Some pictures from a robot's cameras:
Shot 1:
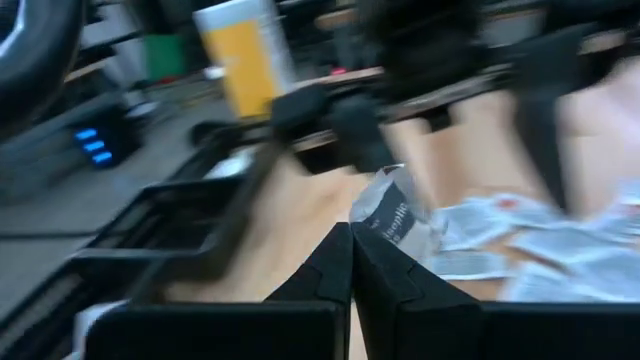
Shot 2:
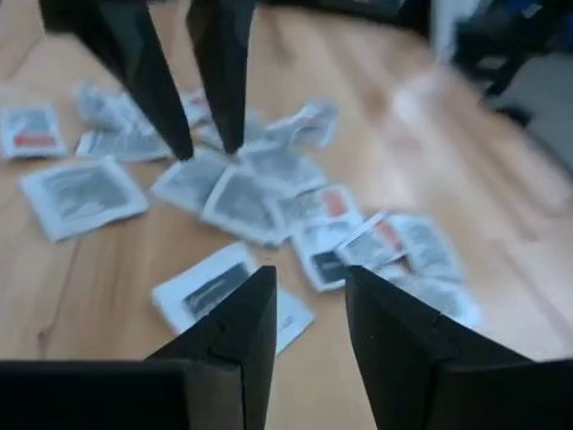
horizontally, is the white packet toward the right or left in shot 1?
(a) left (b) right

(b)

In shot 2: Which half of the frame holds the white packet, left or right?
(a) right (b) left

(b)

